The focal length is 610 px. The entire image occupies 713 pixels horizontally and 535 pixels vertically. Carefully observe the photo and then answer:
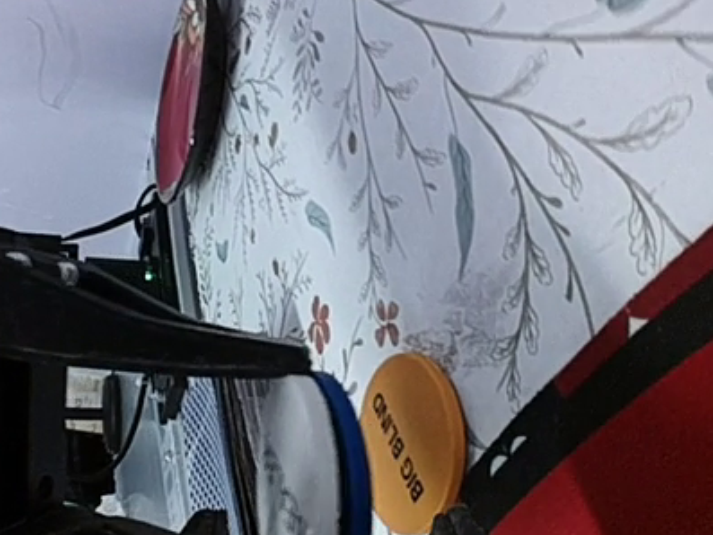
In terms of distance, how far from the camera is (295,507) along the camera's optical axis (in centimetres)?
10.1

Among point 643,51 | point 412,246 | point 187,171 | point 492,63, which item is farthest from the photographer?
point 187,171

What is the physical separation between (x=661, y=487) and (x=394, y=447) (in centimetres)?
8.0

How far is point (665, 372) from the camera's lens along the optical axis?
0.09 meters

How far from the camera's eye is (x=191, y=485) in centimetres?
36.2

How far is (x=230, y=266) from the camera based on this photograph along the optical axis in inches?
12.53

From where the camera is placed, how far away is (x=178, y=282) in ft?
1.42

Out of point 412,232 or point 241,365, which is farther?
point 412,232

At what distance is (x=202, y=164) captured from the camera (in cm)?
37.1

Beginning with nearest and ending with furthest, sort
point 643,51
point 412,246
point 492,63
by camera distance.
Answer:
1. point 643,51
2. point 492,63
3. point 412,246

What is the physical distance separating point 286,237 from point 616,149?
16.3cm

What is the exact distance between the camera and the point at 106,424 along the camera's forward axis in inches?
31.03

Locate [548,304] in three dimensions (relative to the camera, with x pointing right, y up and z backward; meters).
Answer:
(0.038, -0.008, -0.118)

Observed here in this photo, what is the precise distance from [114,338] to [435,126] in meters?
0.10

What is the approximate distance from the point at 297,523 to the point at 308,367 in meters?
0.03

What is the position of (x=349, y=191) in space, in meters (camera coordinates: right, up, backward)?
(-0.002, 0.025, -0.199)

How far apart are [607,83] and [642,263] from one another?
34mm

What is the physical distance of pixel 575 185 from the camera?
112 millimetres

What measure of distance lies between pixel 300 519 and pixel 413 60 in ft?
0.41

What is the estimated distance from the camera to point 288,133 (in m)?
0.25

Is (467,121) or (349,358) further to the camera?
(349,358)

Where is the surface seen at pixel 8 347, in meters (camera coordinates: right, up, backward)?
(-0.064, -0.016, -0.099)

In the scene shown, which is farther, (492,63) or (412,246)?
(412,246)
